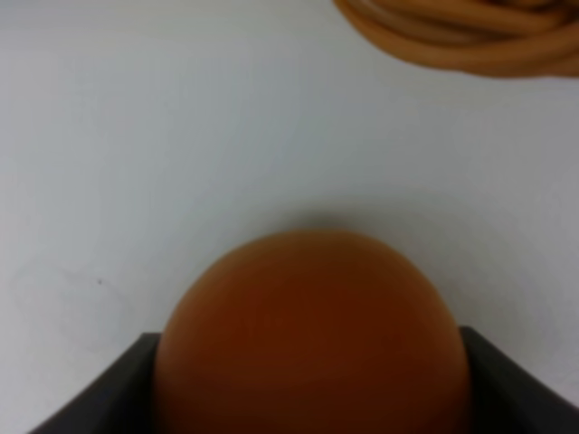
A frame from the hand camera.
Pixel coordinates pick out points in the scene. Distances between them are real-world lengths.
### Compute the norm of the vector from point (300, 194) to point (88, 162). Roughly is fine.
55 mm.

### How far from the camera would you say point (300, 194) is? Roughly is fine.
142 mm.

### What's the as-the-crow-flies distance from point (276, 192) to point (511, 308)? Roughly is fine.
67 mm.

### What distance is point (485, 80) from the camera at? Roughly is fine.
141 mm.

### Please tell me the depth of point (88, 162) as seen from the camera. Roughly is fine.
143 mm.

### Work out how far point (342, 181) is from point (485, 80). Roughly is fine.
44 mm.

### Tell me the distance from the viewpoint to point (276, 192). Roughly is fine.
142 mm.

